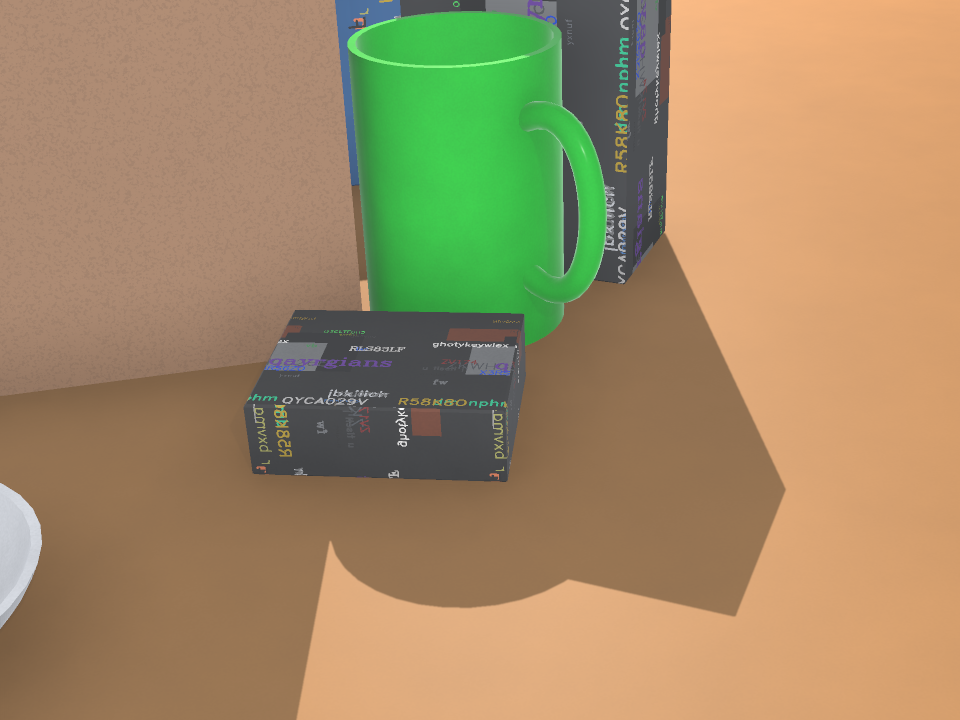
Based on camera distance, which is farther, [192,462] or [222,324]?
[222,324]

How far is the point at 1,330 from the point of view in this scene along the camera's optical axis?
0.50m

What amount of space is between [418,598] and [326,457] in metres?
0.07

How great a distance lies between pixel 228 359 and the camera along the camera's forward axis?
521 millimetres

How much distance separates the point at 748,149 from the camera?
716mm

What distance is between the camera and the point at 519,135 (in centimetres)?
48.7

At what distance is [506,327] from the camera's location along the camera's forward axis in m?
0.48

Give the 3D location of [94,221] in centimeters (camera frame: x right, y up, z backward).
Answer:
(-13.8, 5.0, -48.5)

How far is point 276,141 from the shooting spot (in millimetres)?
486

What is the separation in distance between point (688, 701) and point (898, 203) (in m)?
0.36

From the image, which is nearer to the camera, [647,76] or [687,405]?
[687,405]

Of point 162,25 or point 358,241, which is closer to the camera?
point 162,25

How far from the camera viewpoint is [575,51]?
0.53 metres

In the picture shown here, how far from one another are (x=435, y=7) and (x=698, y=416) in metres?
0.20

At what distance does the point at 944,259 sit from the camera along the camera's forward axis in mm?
584

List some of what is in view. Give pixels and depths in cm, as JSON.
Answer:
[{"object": "box", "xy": [390, 396], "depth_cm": 44.1}]

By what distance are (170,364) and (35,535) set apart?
14.2cm

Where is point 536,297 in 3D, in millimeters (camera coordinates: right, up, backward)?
(22, 24, -522)
